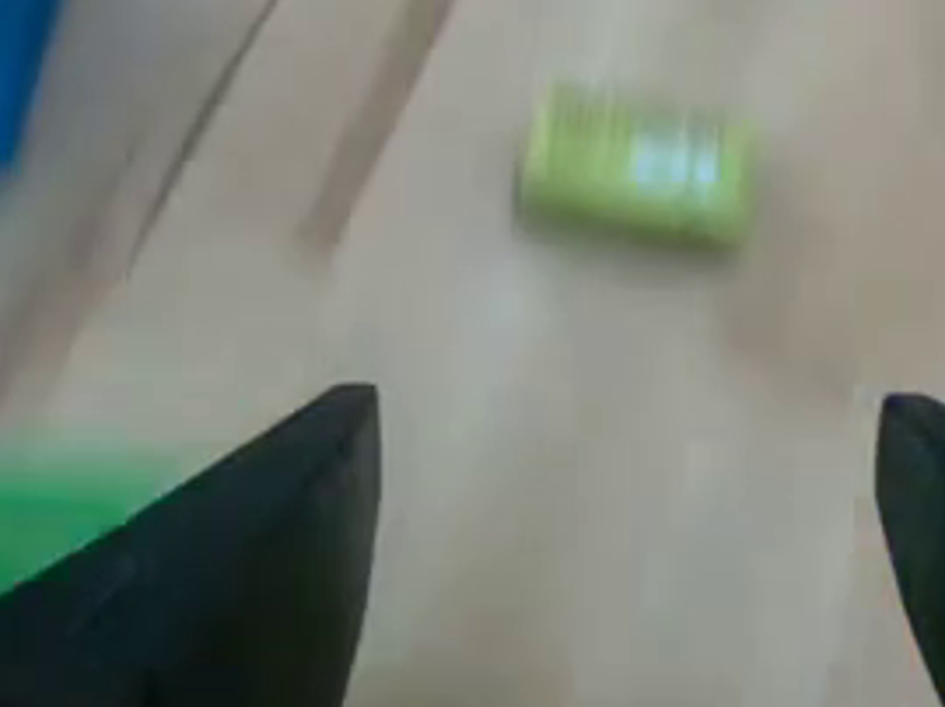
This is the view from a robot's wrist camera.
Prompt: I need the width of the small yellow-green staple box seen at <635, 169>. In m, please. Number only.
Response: 0.031

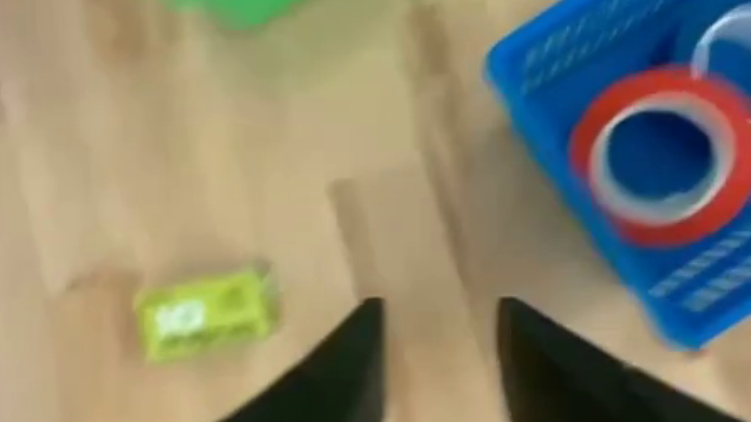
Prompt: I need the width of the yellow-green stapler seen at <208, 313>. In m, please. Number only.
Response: 0.027

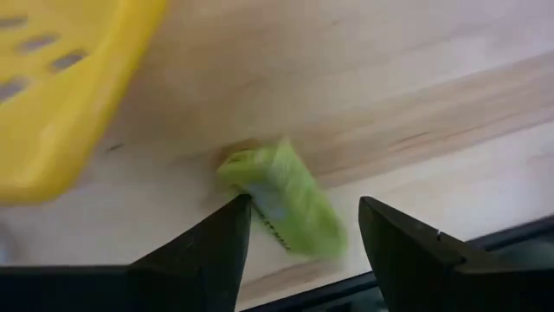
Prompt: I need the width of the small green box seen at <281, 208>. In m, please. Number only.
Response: 0.029

